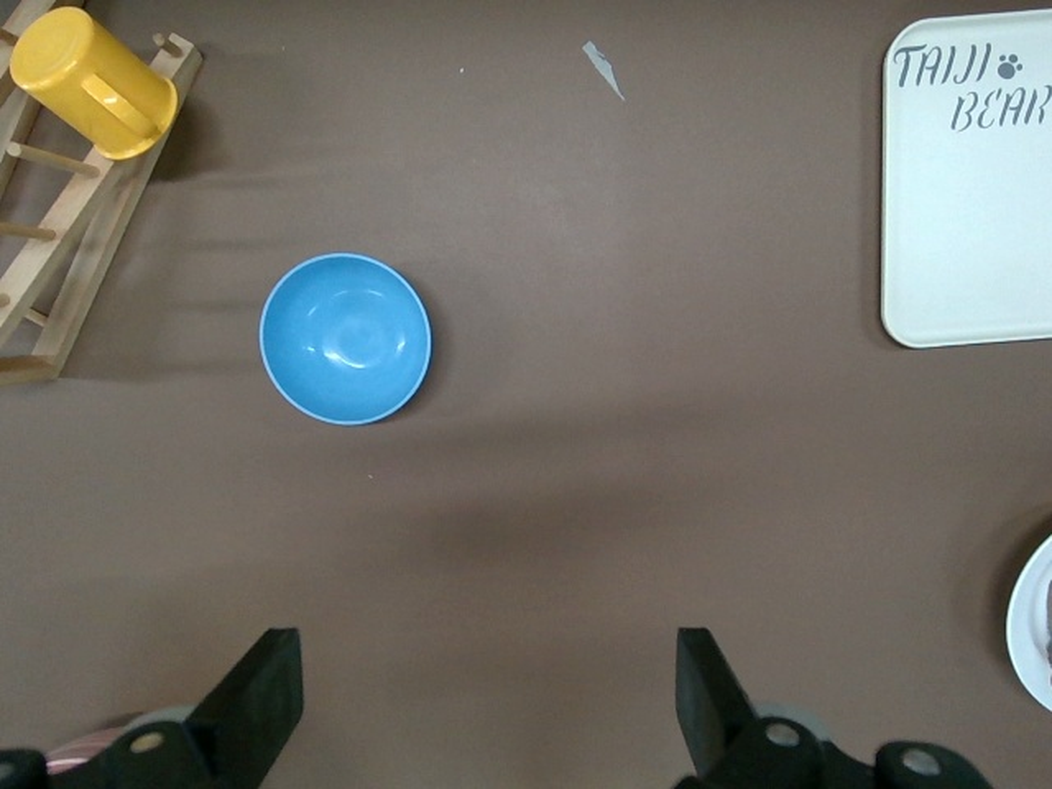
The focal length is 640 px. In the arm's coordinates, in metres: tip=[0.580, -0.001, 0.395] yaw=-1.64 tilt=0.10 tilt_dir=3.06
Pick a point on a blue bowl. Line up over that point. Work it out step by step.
Blue bowl: pixel (346, 329)
Where the gripper would land: (520, 389)
Offset right in the image ≈ -0.146 m
Offset up in the image ≈ 0.056 m
Image right, in the arm's axes = (cos(yaw), sin(yaw)) = (cos(-1.64), sin(-1.64)) = (-0.069, -0.998)
Image up, in the arm's axes = (-sin(yaw), cos(yaw)) = (0.998, -0.069)
Move = offset right × image right + offset up × image up = -0.146 × (-0.069, -0.998) + 0.056 × (0.998, -0.069) = (0.066, 0.142) m
Target = tip + move = (0.580, -0.001) + (0.066, 0.142) = (0.646, 0.141) m
Length of the move = √(0.066² + 0.142²) = 0.157 m
Lined up to begin with (within 0.02 m)? 0.157 ≥ 0.02, so no
